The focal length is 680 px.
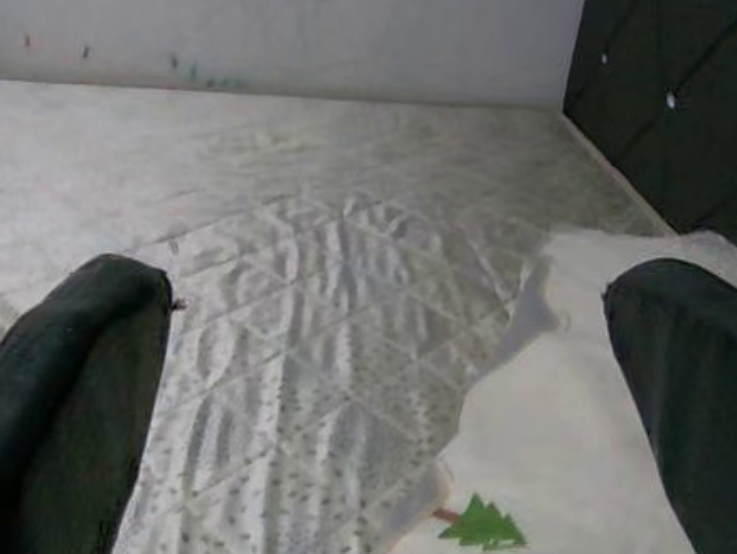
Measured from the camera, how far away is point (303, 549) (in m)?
0.536

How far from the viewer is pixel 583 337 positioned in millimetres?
541

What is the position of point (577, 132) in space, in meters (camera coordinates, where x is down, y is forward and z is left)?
(-0.281, 1.333, -0.405)

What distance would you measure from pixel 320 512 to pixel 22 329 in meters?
0.527

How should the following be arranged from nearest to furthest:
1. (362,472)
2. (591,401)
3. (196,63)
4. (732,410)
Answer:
(732,410) < (591,401) < (362,472) < (196,63)

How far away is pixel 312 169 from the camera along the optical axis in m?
1.114

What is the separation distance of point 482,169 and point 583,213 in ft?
0.628

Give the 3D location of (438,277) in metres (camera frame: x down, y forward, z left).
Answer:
(0.000, 0.879, -0.088)

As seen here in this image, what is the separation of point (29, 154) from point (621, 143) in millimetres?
988

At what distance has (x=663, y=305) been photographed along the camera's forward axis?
92 millimetres

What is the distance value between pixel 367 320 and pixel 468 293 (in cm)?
14.3

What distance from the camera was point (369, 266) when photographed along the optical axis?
88.4 cm

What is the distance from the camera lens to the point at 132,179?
103.1 cm

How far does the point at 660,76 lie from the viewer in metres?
1.064

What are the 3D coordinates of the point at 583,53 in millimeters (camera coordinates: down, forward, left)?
(-438, 1335, -419)

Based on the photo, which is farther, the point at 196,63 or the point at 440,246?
the point at 196,63

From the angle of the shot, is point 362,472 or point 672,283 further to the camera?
point 362,472

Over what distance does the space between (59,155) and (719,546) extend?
1.154m

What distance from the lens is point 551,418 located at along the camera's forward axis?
18.73 inches

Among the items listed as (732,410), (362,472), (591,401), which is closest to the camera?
(732,410)

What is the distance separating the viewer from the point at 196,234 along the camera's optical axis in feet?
2.986

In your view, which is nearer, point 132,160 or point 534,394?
point 534,394

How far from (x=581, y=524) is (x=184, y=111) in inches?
43.26
